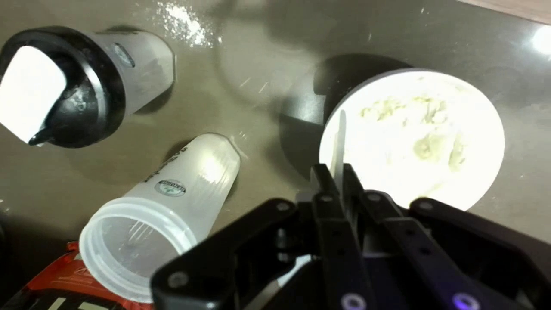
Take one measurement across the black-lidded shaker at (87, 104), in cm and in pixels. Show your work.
Real size ≈ 8.8 cm
Edges: (87, 32), (87, 145)
Size in the image = 145 − 32 = 113 px
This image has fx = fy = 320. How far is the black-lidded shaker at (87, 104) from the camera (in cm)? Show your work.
Depth = focal length × real size / size in the image = 320 × 8.8 / 113 = 24.9 cm
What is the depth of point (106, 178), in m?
0.46
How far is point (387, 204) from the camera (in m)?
0.12
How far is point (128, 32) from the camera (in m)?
0.33
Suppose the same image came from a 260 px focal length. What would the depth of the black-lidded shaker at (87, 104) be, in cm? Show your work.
Depth = focal length × real size / size in the image = 260 × 8.8 / 113 = 20.2 cm
